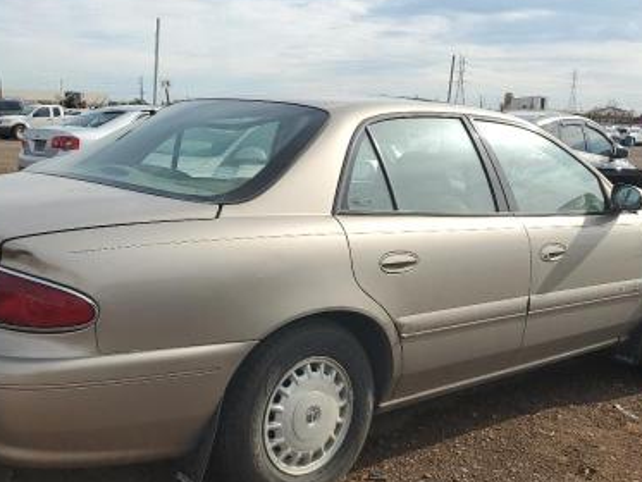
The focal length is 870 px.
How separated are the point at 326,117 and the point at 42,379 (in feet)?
5.07

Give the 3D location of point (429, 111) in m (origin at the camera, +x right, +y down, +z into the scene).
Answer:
(0.48, -0.57, 3.87)

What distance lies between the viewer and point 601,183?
4498 millimetres

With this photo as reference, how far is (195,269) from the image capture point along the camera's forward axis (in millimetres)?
2768

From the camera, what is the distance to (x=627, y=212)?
4.58 metres

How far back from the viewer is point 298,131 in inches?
135

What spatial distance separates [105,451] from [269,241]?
87 centimetres

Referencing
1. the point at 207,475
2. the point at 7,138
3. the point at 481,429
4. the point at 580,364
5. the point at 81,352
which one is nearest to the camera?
the point at 81,352

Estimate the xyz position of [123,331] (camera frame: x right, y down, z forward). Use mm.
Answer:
(-602, 276, 2640)

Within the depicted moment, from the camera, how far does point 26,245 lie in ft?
8.62

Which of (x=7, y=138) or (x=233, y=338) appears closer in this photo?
(x=233, y=338)

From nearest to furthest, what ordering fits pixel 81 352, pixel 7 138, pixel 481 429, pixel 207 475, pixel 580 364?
pixel 81 352 < pixel 207 475 < pixel 481 429 < pixel 580 364 < pixel 7 138

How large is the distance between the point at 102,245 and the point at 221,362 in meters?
0.54

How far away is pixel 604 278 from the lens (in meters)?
4.34

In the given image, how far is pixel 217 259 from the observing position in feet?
9.26

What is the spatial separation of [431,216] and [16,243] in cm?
166

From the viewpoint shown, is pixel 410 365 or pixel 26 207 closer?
pixel 26 207

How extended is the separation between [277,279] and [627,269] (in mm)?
2314

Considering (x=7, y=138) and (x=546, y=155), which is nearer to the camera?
(x=546, y=155)

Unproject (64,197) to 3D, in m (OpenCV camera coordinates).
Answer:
(-0.90, -0.15, 3.08)

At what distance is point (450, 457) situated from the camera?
3.79 meters

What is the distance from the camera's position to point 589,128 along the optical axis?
12306 mm

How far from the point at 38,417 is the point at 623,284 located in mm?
3080
